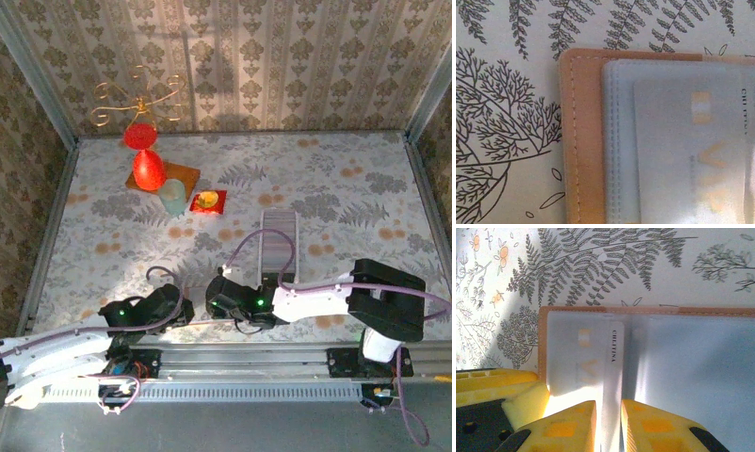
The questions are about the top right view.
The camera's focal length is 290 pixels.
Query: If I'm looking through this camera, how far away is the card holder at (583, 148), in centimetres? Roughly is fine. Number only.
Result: 9
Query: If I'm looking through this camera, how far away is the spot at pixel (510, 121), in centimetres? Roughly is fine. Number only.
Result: 9
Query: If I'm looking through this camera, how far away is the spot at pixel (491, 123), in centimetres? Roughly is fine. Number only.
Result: 8
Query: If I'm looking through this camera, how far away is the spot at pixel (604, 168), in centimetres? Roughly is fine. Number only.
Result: 9
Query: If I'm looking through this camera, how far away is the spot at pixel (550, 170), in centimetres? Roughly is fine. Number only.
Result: 9
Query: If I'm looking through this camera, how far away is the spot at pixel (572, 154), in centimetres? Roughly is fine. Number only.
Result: 9
